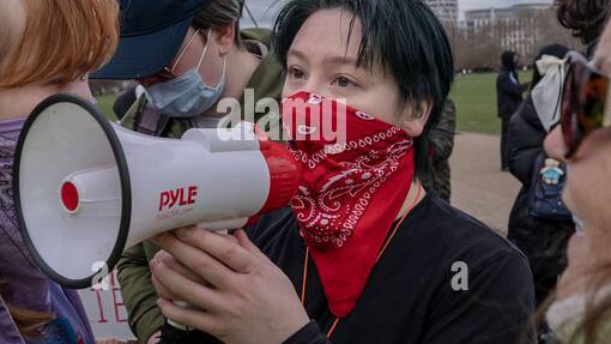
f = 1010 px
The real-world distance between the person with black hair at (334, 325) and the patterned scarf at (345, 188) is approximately one hundred thirty-six millimetres.
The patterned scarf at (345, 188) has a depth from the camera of one thousand millimetres.
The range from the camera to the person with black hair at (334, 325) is nine hundred sixty-four millimetres.
